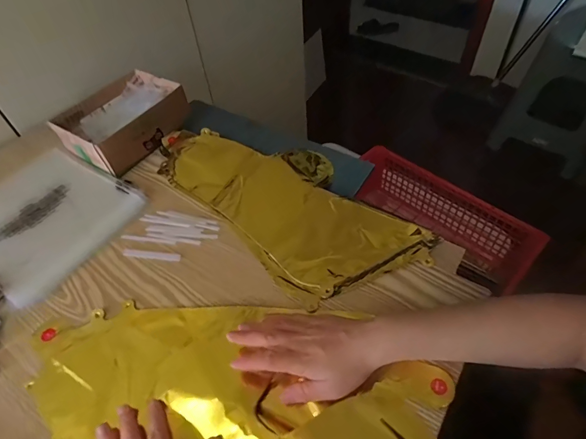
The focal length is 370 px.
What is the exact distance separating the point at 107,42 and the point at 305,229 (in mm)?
505

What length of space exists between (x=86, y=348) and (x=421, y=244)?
0.424 m

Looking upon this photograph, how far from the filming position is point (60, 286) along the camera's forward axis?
484mm

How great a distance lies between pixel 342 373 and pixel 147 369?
0.697ft

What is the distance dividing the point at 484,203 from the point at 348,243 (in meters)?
0.539

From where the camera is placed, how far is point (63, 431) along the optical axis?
0.378 meters

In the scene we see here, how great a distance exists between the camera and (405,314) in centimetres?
43.4

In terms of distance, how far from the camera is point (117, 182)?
1.928ft

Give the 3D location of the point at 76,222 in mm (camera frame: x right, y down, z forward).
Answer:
(-314, 4, 545)

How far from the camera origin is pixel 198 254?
1.648 ft

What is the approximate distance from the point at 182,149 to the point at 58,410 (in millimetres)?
398

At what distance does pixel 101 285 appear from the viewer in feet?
1.587

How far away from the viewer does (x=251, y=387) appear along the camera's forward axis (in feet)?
1.305

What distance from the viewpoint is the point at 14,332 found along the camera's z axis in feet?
1.458

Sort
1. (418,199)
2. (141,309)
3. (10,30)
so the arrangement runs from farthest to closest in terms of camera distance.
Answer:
(418,199)
(10,30)
(141,309)

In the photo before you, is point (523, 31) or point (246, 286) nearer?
point (246, 286)

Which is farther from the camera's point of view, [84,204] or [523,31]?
[523,31]

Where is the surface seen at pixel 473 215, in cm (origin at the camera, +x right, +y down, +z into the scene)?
(44.3, -1.1, 91.5)

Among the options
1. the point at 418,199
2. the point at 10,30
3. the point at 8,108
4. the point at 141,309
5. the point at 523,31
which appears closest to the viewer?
the point at 141,309

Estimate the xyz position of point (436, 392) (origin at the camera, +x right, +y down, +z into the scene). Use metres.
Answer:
(0.144, 0.173, 0.378)

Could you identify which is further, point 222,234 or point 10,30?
point 10,30

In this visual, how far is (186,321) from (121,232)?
0.181 m

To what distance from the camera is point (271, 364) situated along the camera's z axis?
36.8cm
